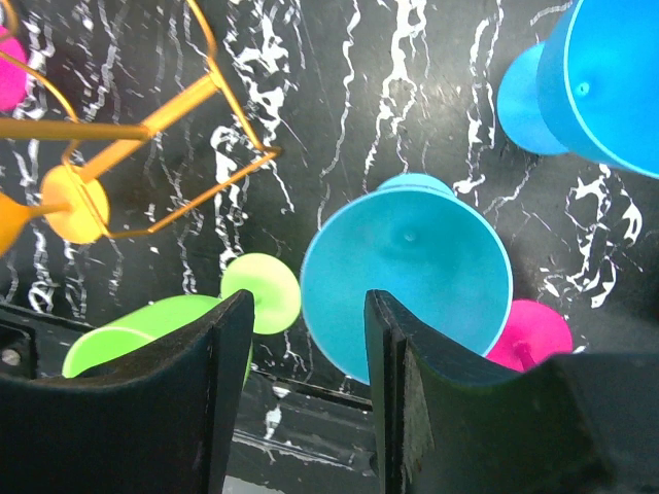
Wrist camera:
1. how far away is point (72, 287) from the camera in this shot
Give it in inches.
Approx. 15.9 in.
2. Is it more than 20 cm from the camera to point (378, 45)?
Yes.
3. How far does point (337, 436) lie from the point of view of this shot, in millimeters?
Approx. 375 mm.
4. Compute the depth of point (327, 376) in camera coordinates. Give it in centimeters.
Approx. 36.3 cm.
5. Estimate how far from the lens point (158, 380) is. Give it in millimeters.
Approx. 64 mm.
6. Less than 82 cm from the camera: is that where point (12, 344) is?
Yes.
